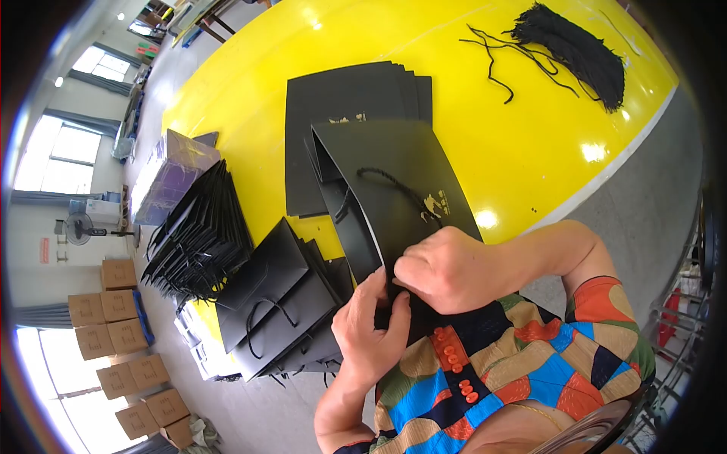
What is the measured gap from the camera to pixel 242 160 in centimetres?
48.8

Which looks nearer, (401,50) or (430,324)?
(430,324)

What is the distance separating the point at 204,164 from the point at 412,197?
49.3 centimetres

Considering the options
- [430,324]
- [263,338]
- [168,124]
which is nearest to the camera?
[430,324]

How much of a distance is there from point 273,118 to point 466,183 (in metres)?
0.435

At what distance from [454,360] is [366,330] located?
0.121m

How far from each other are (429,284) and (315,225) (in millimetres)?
297

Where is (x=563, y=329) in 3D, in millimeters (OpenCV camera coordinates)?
(221, 101, 167)

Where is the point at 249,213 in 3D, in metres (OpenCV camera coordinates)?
(-0.258, -0.054, 0.482)

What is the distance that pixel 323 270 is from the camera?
395 millimetres

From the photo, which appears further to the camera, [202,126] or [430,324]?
[202,126]

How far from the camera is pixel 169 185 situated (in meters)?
0.394

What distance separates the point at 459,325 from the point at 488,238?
15.7 centimetres

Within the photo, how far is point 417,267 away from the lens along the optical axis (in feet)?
0.621

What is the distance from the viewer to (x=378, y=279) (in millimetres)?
209

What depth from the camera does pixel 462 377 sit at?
0.202 meters

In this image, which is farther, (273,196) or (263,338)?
(273,196)

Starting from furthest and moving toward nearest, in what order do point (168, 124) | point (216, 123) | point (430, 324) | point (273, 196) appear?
point (168, 124)
point (216, 123)
point (273, 196)
point (430, 324)

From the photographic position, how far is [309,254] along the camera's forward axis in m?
0.412

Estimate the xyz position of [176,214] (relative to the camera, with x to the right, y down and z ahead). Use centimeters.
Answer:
(-34.4, -4.2, 32.6)

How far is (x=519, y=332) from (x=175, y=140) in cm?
70.1

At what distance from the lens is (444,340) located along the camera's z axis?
25.5cm

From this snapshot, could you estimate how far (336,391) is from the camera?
0.249 meters
